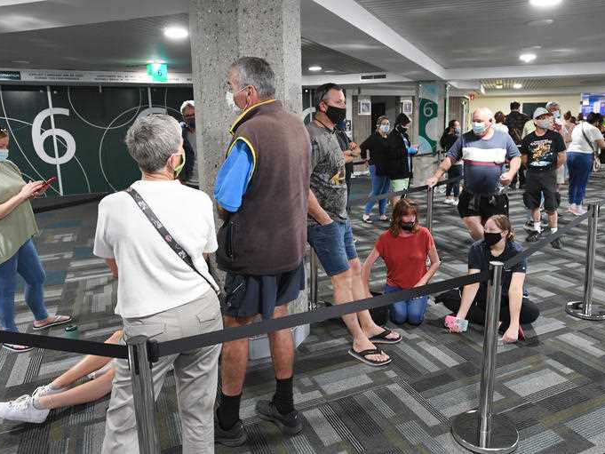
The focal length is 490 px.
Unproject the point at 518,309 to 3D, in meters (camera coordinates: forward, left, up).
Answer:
(3.22, -1.44, -0.55)

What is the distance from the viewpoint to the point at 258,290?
2.15 m

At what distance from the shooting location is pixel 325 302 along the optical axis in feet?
13.8

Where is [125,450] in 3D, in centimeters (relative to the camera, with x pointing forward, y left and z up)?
(171, 61, -77)

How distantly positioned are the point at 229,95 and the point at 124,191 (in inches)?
32.6

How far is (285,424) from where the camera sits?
7.84 feet

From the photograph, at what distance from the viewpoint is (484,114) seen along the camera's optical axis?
15.0 ft

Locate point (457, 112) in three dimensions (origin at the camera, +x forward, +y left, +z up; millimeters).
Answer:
(23082, -7423, 5469)

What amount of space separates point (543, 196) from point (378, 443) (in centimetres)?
536

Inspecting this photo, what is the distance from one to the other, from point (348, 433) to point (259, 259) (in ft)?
3.30

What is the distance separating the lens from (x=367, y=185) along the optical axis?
12152 millimetres

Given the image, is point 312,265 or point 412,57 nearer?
point 312,265

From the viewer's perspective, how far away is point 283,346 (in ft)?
7.62

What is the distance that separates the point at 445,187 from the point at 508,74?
11.3ft

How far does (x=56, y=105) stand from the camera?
1133 centimetres

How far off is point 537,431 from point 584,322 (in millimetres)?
1630

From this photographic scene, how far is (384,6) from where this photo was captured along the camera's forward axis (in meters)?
5.36

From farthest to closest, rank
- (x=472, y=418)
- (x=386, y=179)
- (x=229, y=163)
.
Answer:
(x=386, y=179), (x=472, y=418), (x=229, y=163)

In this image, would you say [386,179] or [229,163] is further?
[386,179]

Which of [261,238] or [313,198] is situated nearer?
[261,238]

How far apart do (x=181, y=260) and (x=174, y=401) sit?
4.59ft

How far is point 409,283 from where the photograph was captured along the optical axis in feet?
11.8

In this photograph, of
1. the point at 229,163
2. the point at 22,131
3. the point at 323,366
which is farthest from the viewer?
the point at 22,131
